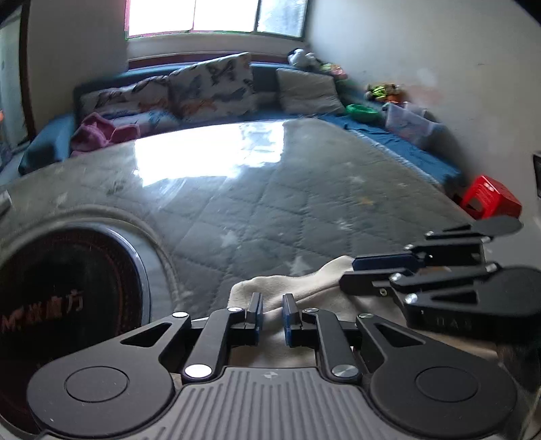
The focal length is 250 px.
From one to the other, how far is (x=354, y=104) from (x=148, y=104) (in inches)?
66.70

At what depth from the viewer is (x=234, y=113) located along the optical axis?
1.61m

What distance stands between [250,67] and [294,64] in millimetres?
582

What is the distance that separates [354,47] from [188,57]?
1.62 meters

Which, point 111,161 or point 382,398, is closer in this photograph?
point 382,398

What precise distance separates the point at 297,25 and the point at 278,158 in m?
3.07

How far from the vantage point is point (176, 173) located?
1.069 ft

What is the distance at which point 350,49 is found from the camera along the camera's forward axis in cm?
195.8

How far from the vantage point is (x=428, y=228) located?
30.5 cm

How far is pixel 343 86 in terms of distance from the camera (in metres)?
2.04

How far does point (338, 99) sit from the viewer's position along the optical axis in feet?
6.49

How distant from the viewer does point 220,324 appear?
9.3 centimetres

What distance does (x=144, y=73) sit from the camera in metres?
1.26

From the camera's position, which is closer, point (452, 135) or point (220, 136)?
point (220, 136)

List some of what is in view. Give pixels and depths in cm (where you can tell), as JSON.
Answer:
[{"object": "cream garment", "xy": [304, 288], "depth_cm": 17.8}, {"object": "round dark inset", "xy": [68, 298], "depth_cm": 16.7}, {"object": "red stool", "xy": [487, 200]}, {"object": "quilted grey table cover", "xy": [271, 210], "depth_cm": 28.6}]

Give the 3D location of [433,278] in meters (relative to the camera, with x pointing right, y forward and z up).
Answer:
(0.095, 0.124, -0.023)

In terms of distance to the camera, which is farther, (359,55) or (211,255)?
(359,55)

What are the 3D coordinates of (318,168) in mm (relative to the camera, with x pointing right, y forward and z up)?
(74, 384, 111)
